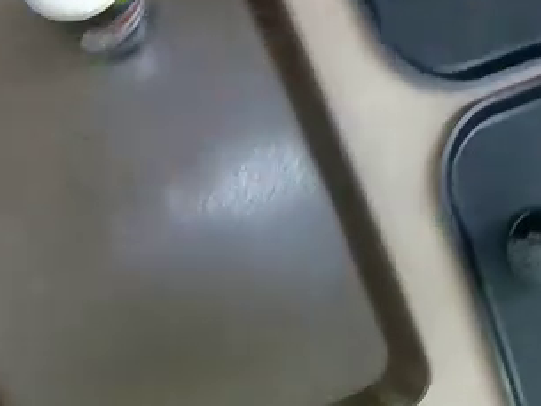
The spot at x=446, y=25 has a depth from the camera of 40.3 centimetres.
From where the picture was taken, the spot at x=440, y=93 is about 40.5 centimetres away.
The spot at x=279, y=321 appears at a camera distance of 40.0 centimetres.
As the crow flies, the spot at x=178, y=124 to the spot at x=350, y=291 is 15.0 centimetres.
